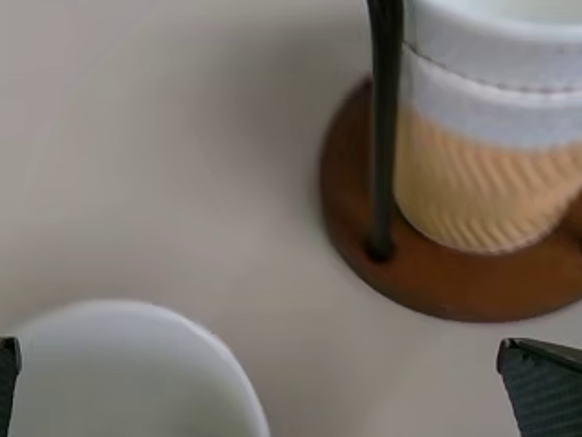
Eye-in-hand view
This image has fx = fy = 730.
**Question:** Tell me the distance from the viewpoint to the point at <555, 316>. In mm, please.
**Answer:** 224 millimetres

**Question:** Are the camera and the point at <89, 232> separated by more than 100 millimetres? (Y/N)
**Answer:** Y

**Question:** Could you work out the distance between the point at <579, 230> and the point at <67, 201>, in mm?
**Answer:** 166 millimetres

**Question:** I'd like to know the distance between the point at <559, 355> and the point at <89, 232>. In mm, please.
**Answer:** 182 millimetres

